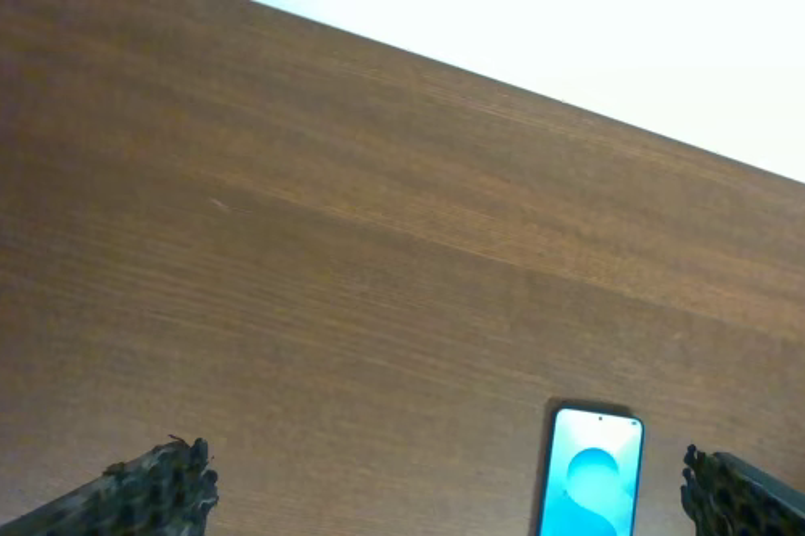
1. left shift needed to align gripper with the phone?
No.
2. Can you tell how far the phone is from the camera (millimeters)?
About 408 millimetres.
